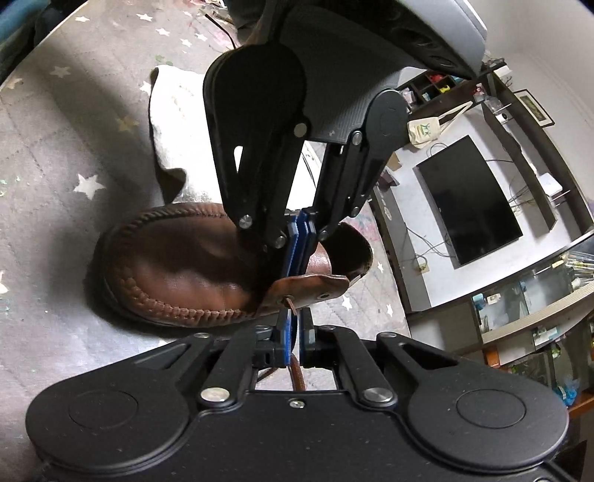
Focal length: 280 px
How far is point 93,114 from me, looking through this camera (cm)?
17.4 cm
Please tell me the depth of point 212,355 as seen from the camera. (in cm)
8.3 cm
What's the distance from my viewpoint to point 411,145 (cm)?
243.0 cm
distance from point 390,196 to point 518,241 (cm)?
125.4 cm
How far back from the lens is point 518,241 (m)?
1.701 m
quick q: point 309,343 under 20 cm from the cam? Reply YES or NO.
YES
